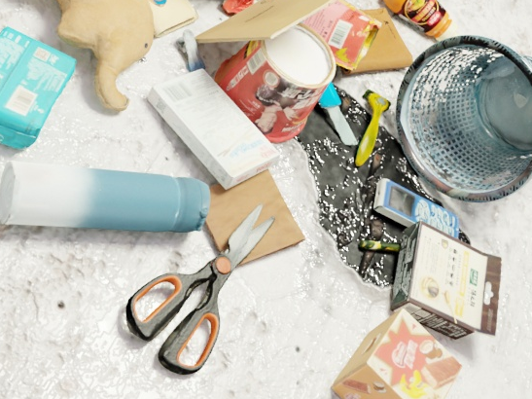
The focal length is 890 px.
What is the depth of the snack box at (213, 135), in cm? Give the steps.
Edges: (169, 78), (253, 176)
Actual size across the line of sight: about 15.6 cm
Size in the image = sqrt((253 - 169)^2 + (176 - 78)^2) = 129 px
Depth = focal length * actual size / size in the image = 890 * 15.6 / 129 = 107.6 cm
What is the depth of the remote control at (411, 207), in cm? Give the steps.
Edges: (375, 192), (459, 234)
Actual size across the line of sight: about 12.4 cm
Size in the image = sqrt((459 - 375)^2 + (234 - 192)^2) = 94 px
Depth = focal length * actual size / size in the image = 890 * 12.4 / 94 = 117.4 cm
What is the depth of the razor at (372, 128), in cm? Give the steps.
Edges: (371, 90), (359, 166)
Actual size across the line of sight: about 10.7 cm
Size in the image = sqrt((371 - 359)^2 + (166 - 90)^2) = 77 px
Depth = focal length * actual size / size in the image = 890 * 10.7 / 77 = 123.7 cm
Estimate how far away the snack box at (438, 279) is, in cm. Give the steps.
Edges: (444, 233), (444, 335)
Actual size across the line of sight: about 12.8 cm
Size in the image = 335 - 233 = 102 px
Depth = focal length * actual size / size in the image = 890 * 12.8 / 102 = 111.7 cm
